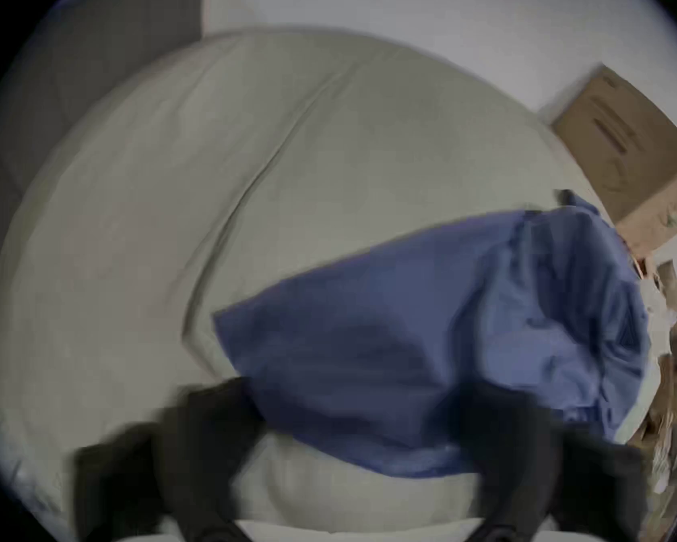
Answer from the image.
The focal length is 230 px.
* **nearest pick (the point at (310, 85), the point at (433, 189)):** The point at (433, 189)
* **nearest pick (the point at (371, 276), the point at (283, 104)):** The point at (371, 276)
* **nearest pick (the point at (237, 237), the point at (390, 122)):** The point at (237, 237)
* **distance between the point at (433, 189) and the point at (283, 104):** 6 inches
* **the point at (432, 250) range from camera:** 5 inches
